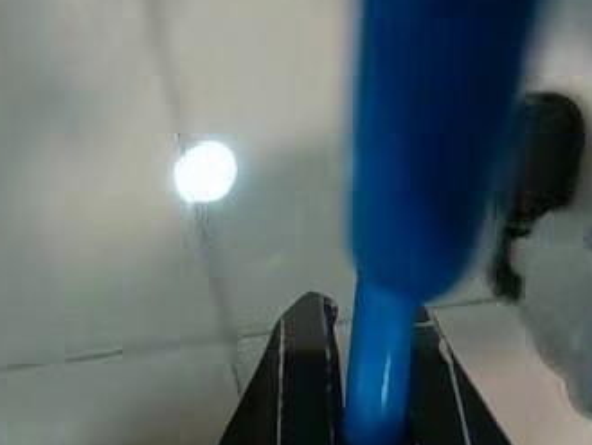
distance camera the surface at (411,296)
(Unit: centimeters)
7.2 cm
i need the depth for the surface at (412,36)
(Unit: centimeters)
6.0 cm
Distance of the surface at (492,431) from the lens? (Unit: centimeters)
7.5 cm
